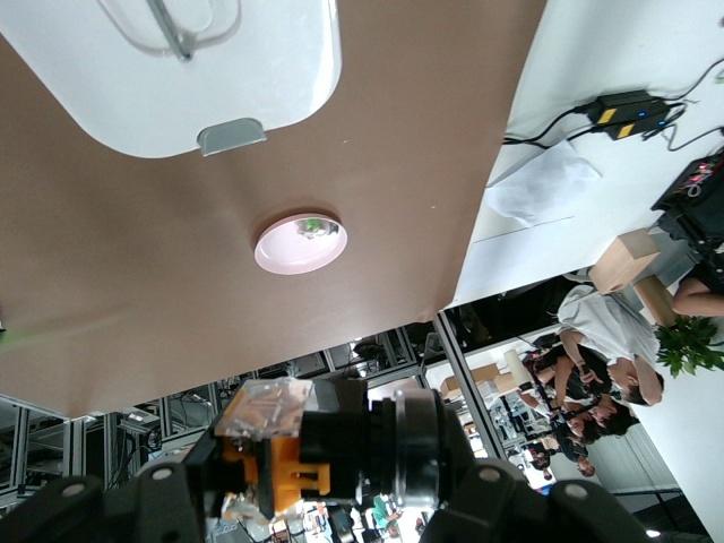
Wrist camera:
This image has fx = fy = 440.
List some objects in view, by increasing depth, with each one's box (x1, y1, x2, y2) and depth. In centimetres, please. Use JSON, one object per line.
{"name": "black power adapter", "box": [586, 90, 671, 139], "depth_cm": 80.0}
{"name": "white paper sheet", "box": [484, 140, 601, 227], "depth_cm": 95.1}
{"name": "black bag", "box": [652, 152, 724, 281], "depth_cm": 126.5}
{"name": "cardboard box", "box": [589, 230, 661, 294], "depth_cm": 133.3}

